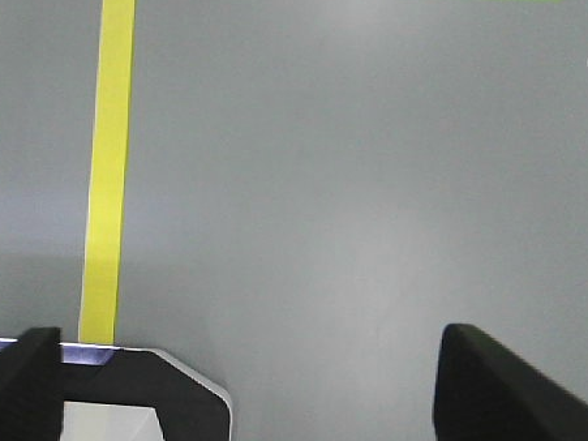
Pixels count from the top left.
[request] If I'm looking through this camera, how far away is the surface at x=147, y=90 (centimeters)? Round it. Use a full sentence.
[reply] The depth of the surface at x=147, y=90 is 99 centimeters.
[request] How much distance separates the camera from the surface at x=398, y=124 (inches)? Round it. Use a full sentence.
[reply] The camera sees the surface at x=398, y=124 at a depth of 40 inches.
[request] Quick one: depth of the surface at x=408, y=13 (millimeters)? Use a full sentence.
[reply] From where the picture was taken, the surface at x=408, y=13 is about 1036 millimeters away.
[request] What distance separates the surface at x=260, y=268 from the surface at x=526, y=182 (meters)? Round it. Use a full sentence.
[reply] A string stretched from the surface at x=260, y=268 to the surface at x=526, y=182 would measure 0.54 meters.
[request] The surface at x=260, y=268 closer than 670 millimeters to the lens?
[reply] no
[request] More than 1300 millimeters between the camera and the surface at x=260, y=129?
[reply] no
